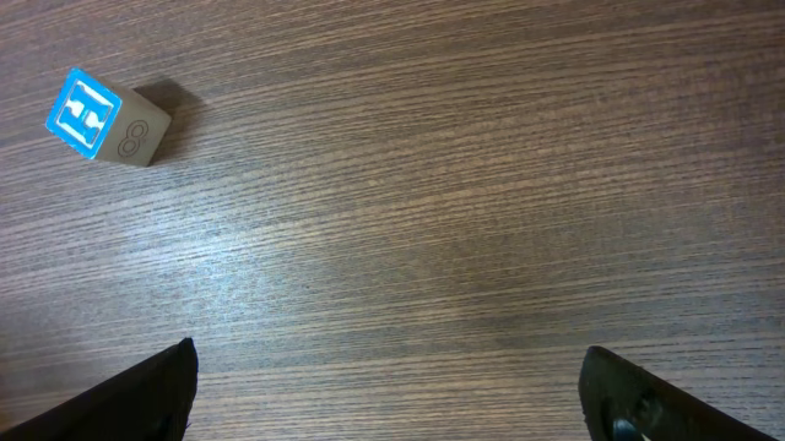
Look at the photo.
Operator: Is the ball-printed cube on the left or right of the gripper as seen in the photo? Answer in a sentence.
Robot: To bring the tool in line with the ball-printed cube, nudge it left.
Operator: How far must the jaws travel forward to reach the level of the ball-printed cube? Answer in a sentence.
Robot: For the fingertips to be even with the ball-printed cube, the arm must advance 10.2 centimetres.
